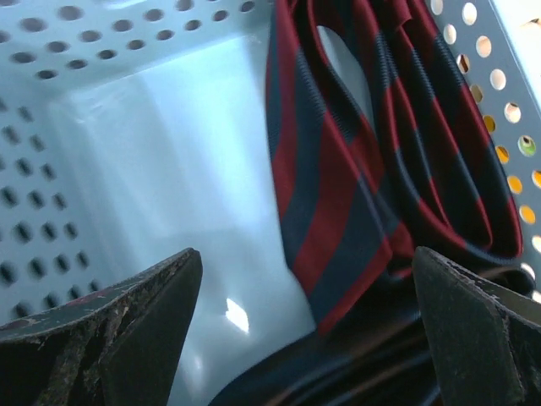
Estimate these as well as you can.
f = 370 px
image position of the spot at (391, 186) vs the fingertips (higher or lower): higher
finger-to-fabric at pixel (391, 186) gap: 7 cm
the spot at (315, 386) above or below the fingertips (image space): below
